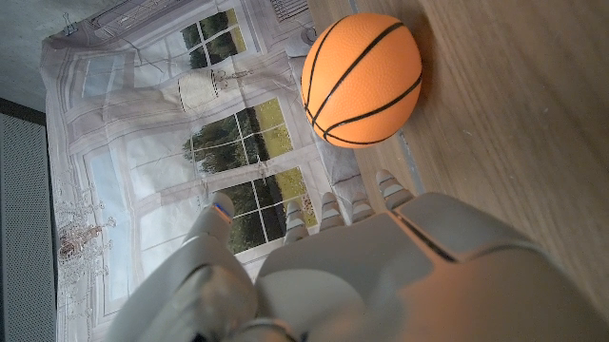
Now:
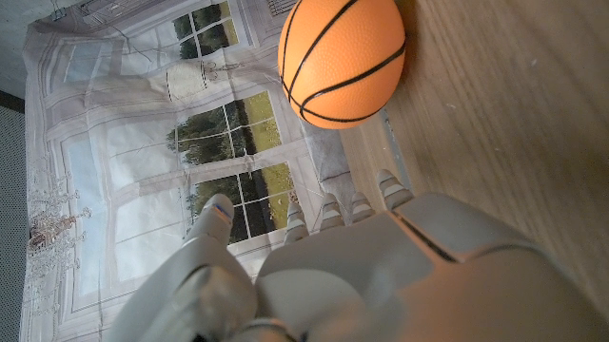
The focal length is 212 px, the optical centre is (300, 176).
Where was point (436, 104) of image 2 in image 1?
[452, 128]
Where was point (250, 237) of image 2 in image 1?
[268, 242]
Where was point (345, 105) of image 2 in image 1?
[367, 132]
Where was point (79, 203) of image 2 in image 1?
[104, 213]
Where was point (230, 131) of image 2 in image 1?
[243, 139]
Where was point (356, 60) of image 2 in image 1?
[379, 94]
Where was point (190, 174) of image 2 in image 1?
[208, 182]
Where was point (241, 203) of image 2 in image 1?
[257, 209]
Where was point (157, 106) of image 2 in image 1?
[171, 117]
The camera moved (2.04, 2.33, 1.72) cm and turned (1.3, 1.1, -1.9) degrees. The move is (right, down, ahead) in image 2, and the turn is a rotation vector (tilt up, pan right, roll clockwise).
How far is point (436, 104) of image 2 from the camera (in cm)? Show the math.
Same point in image 1: (452, 128)
Lens distortion: small
Without the rotation = (452, 128) rotated by (-1.3, -1.1, 1.9) degrees = (447, 139)
Parallax in y = 139 - 104 = 35 px
Pixels from centre = 139 - 176 = -37 px
Depth = (focal length * move down - pixels from centre * move ahead) / parallax = (212 * 2.33 - (-37) * 1.72) / 35 = (493.96 - (-63.64)) / 35 = 557.6 / 35 = 15.9 cm
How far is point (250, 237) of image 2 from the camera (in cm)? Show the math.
Same point in image 1: (268, 242)
Lens distortion: small
Without the rotation = (268, 242) rotated by (-1.3, -1.1, 1.9) degrees = (261, 246)
Parallax in x = 261 - 250 = 11 px
Pixels from centre = 261 - 300 = -39 px
Depth = (focal length * move right - pixels from centre * move ahead) / parallax = (212 * 2.04 - (-39) * 1.72) / 11 = (432.48 - (-67.08)) / 11 = 499.56 / 11 = 45.4 cm
